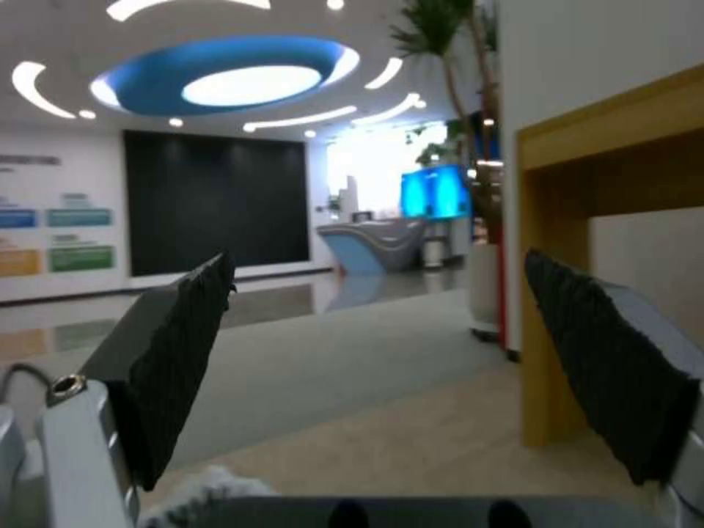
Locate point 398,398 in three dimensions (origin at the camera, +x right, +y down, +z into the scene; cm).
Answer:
(19.9, 46.0, 157.5)

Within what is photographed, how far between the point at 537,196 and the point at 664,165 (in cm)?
33.8

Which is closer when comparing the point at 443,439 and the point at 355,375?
the point at 443,439

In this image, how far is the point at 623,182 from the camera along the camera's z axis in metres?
1.14

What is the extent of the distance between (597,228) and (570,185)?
1.494ft

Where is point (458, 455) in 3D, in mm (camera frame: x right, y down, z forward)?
(335, 468, 1126)

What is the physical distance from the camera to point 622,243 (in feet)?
4.80

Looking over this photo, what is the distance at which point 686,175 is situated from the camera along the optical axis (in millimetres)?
1012

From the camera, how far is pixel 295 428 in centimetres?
138.5

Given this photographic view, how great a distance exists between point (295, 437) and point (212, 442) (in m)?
0.31

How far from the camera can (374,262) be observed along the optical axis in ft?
20.17

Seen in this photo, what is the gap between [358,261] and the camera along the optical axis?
6.22 m

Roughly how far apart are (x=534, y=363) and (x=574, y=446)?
0.23 m

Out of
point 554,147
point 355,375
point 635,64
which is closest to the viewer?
point 554,147

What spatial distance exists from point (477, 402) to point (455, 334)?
1.05 m

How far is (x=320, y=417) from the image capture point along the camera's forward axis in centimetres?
144.9

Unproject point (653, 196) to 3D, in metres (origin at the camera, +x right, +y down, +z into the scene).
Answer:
(0.948, -0.151, 1.108)

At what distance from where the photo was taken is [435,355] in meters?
2.11

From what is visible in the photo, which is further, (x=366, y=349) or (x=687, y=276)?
(x=366, y=349)

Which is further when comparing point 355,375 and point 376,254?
point 376,254

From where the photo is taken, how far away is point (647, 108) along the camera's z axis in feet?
2.75

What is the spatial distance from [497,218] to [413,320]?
3.219ft

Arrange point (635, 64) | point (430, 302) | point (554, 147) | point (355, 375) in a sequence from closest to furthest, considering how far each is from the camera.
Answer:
1. point (554, 147)
2. point (635, 64)
3. point (355, 375)
4. point (430, 302)
